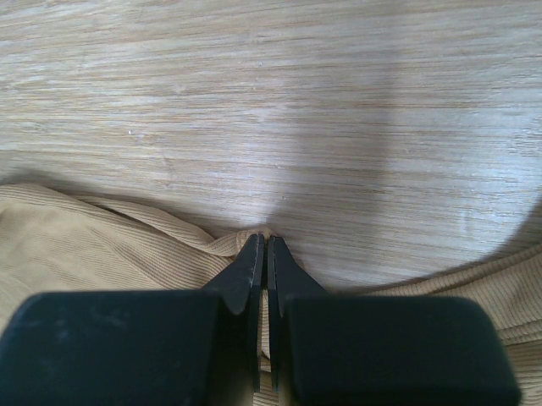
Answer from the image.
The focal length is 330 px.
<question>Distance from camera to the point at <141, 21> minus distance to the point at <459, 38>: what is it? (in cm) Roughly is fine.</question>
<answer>Approximately 4 cm.</answer>
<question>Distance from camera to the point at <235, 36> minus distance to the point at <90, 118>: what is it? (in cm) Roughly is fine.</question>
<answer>Approximately -4 cm.</answer>
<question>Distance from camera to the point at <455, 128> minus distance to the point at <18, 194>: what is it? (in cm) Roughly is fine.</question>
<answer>Approximately -8 cm.</answer>
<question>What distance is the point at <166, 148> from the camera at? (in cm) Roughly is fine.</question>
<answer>It's roughly 16 cm from the lens.</answer>
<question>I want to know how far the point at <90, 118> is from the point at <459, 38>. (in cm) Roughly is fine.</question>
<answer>About 16 cm, straight-line.</answer>
